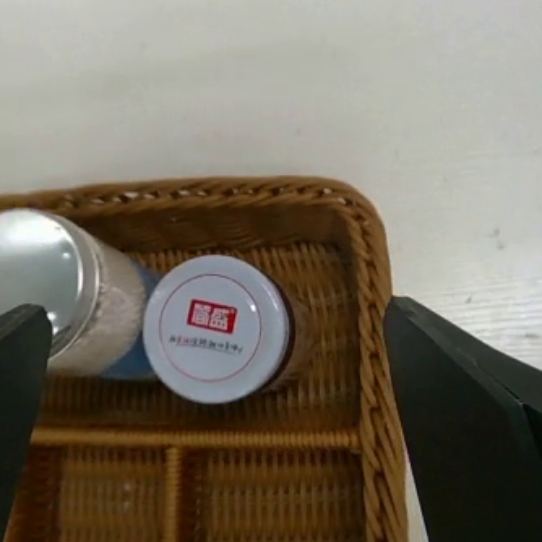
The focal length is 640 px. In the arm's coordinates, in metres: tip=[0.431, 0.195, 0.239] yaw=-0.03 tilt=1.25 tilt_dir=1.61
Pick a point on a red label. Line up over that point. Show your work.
Red label: at (206, 315)
Where the gripper would land: (319, 405)
Error right in the picture ≈ -0.034 m
Error up in the picture ≈ 0.029 m
Picture right, in the arm's axes = (cos(yaw), sin(yaw)) = (cos(-0.03), sin(-0.03)) = (1.000, -0.030)
Picture up, in the arm's axes = (-sin(yaw), cos(yaw)) = (0.030, 1.000)
Move = error right × picture right + error up × picture up = -0.034 × (1.000, -0.030) + 0.029 × (0.030, 1.000) = (-0.033, 0.030) m
Target = tip + move = (0.431, 0.195) + (-0.033, 0.030) = (0.398, 0.225) m
Length of the move = √((-0.033)² + 0.030²) = 0.045 m
Already lined up (within 0.02 m)? 0.045 ≥ 0.02, so no
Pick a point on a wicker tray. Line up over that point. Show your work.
Wicker tray: at (315, 528)
Where the gripper would land: (319, 405)
Error right in the picture ≈ -0.005 m
Error up in the picture ≈ -0.060 m
Picture right, in the arm's axes = (cos(yaw), sin(yaw)) = (cos(-0.03), sin(-0.03)) = (1.000, -0.030)
Picture up, in the arm's axes = (-sin(yaw), cos(yaw)) = (0.030, 1.000)
Move = error right × picture right + error up × picture up = -0.005 × (1.000, -0.030) + (-0.060) × (0.030, 1.000) = (-0.007, -0.060) m
Target = tip + move = (0.431, 0.195) + (-0.007, -0.060) = (0.424, 0.135) m
Length of the move = √((-0.007)² + (-0.060)²) = 0.060 m
Already lined up (within 0.02 m)? 0.060 ≥ 0.02, so no
